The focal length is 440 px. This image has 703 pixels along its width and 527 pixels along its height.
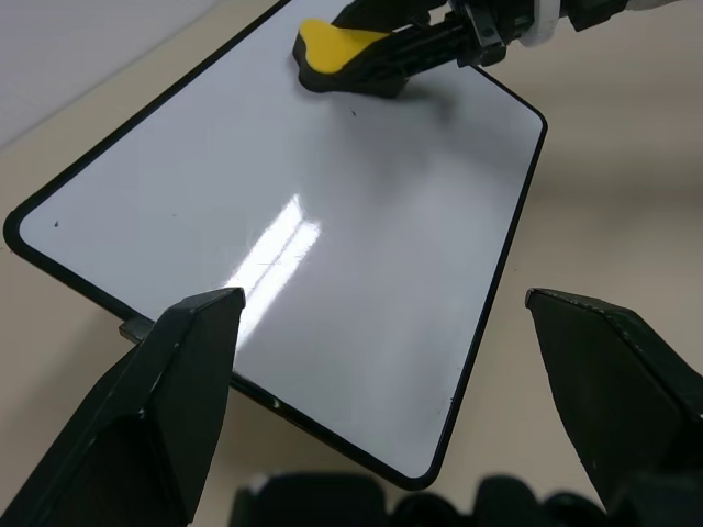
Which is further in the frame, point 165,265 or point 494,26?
point 494,26

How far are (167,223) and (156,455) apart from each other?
0.12m

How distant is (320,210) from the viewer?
20.5cm

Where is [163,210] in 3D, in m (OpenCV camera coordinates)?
(-0.075, -0.022, 0.171)

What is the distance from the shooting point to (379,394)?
0.18 m

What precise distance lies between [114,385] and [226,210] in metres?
0.13

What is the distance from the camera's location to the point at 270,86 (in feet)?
0.73

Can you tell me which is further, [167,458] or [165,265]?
[165,265]

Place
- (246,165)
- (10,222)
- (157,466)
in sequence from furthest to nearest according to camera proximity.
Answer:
(246,165) > (10,222) > (157,466)

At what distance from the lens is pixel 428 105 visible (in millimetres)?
262

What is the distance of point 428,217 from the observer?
22.8 centimetres

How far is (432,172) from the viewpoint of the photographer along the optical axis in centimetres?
24.2

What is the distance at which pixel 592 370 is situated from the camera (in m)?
0.08

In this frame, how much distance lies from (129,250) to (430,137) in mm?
173

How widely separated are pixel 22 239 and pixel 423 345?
0.527 feet

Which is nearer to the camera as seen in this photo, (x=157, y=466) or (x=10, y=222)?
(x=157, y=466)

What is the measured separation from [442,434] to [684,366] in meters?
0.13

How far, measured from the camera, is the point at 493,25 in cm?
21.3

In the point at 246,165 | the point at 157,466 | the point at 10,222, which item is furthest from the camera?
the point at 246,165

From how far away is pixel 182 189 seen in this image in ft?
0.59

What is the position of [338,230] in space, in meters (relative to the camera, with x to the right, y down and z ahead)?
(-0.006, -0.017, 0.205)

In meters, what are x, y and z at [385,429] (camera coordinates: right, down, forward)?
(0.014, 0.067, 0.177)

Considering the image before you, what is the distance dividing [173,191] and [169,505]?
0.14 m
